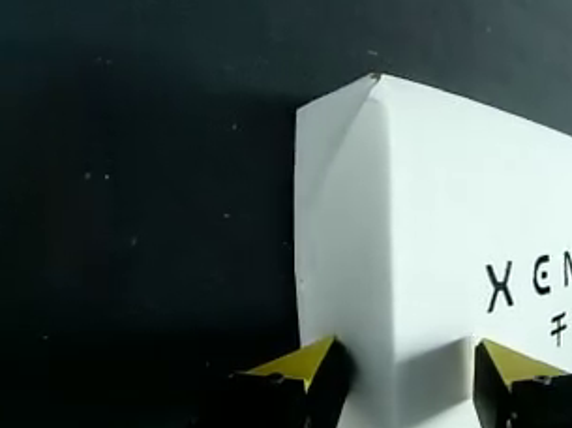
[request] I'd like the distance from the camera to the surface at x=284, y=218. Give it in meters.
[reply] 0.127 m
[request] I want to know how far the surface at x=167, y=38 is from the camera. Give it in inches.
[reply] 4.4 in
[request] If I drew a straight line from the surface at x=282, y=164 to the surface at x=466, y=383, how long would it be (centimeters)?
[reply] 8.8 cm
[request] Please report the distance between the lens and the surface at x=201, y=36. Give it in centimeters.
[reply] 11.5 cm
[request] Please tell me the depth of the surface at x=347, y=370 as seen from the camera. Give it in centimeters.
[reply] 10.3 cm
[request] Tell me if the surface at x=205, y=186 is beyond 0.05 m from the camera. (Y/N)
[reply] Y
